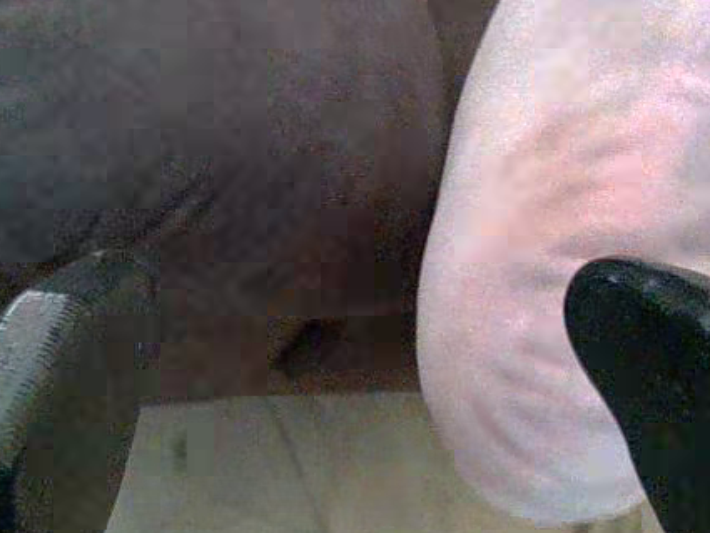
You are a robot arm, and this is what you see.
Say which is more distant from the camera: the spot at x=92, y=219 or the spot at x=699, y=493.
the spot at x=92, y=219
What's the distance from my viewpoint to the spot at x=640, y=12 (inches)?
7.4 in
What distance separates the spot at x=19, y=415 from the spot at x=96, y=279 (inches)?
1.0 in
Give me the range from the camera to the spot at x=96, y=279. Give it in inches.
3.3 in
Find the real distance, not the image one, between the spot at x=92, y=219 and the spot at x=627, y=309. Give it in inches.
6.9 in
